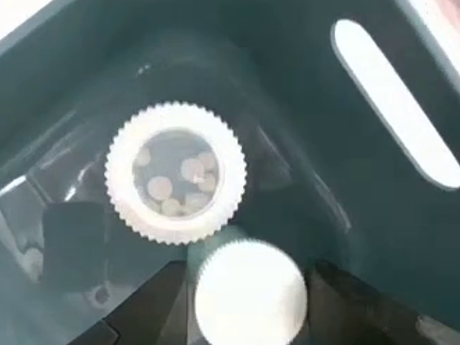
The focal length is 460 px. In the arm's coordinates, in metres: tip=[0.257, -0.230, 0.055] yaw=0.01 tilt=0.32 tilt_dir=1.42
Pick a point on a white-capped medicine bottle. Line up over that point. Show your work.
White-capped medicine bottle: at (248, 303)
Going straight down, the gripper lands at: (255, 285)
Gap right in the image: about -0.005 m
Gap up in the image: about 0.000 m
Image right, in the arm's axes = (cos(yaw), sin(yaw)) = (cos(0.01), sin(0.01)) = (1.000, 0.010)
Image up, in the arm's axes = (-sin(yaw), cos(yaw)) = (-0.010, 1.000)
Move = gap right * image right + gap up * image up = -0.005 * (1.000, 0.010) + 0.000 * (-0.010, 1.000) = (-0.005, 0.000) m
Target = tip + move = (0.257, -0.230) + (-0.005, 0.000) = (0.252, -0.230) m
Length of the move = sqrt((-0.005)^2 + 0.000^2) = 0.005 m
Already lined up (within 0.02 m)? 0.005 < 0.02, so yes
